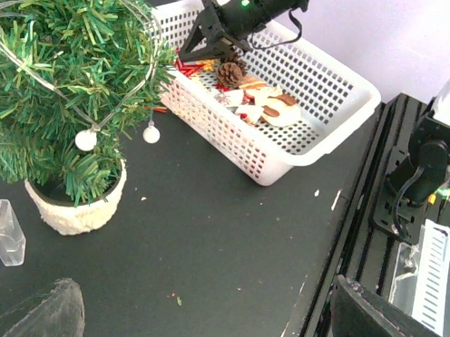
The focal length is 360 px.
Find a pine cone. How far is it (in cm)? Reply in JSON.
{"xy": [230, 74], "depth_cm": 61.3}
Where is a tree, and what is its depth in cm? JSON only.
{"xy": [75, 35], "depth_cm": 23.4}
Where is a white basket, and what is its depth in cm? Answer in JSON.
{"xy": [337, 101], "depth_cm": 58.5}
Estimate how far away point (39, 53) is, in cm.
22.5
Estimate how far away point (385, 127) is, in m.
0.683
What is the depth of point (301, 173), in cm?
54.9
